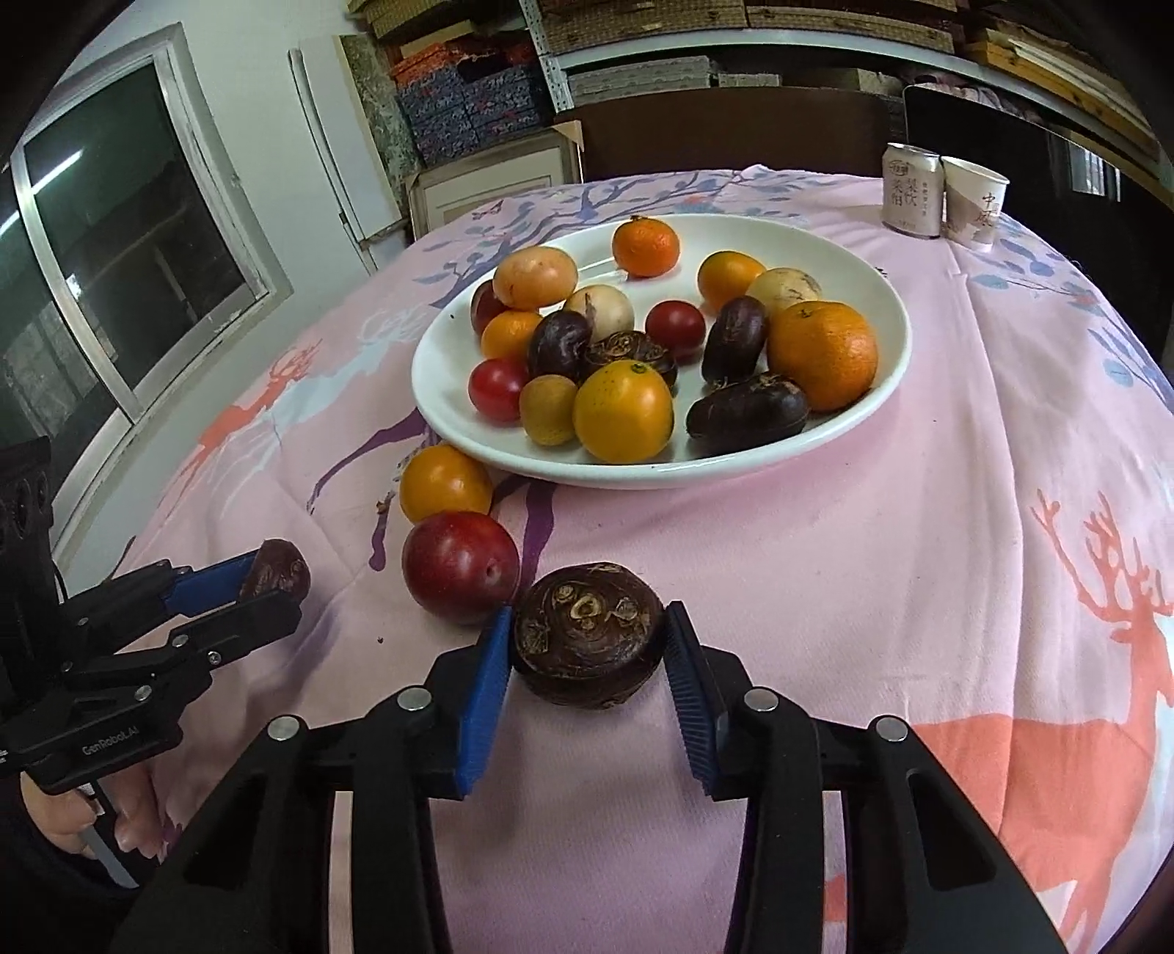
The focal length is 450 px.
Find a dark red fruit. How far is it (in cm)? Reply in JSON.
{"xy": [499, 379], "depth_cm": 19.0}
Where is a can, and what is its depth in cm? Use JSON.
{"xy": [915, 180], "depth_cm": 24.8}
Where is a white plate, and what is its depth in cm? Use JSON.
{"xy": [446, 359], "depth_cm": 23.1}
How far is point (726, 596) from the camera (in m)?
0.138
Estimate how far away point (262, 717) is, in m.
0.137
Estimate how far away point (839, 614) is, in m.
0.122
